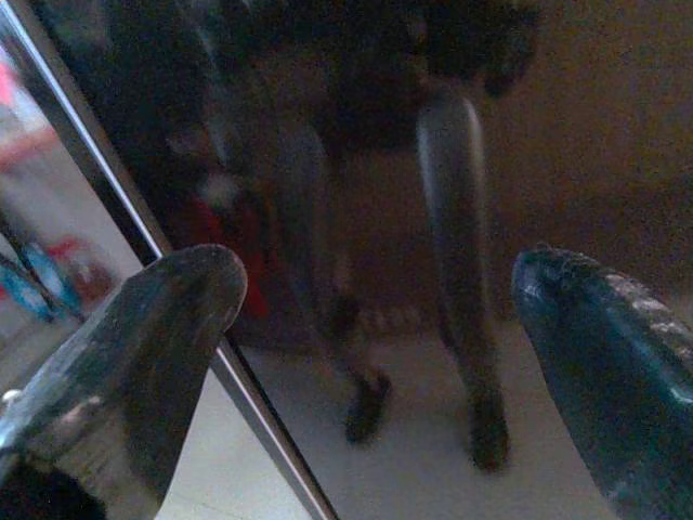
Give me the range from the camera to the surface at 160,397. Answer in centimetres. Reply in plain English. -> From where the picture was taken, the surface at 160,397 is about 6.5 centimetres away.
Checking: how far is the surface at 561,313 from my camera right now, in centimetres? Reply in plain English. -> By my estimate, the surface at 561,313 is 8.1 centimetres from the camera.
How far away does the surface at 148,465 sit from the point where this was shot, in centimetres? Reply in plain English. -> The camera is separated from the surface at 148,465 by 6.4 centimetres.
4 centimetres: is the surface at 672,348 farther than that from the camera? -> yes
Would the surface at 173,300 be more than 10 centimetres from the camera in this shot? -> no
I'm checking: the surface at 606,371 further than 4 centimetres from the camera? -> yes
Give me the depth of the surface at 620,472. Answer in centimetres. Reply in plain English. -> The surface at 620,472 is at a depth of 6.7 centimetres.
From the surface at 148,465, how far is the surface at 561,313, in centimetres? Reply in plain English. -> The distance from the surface at 148,465 to the surface at 561,313 is 7.3 centimetres.
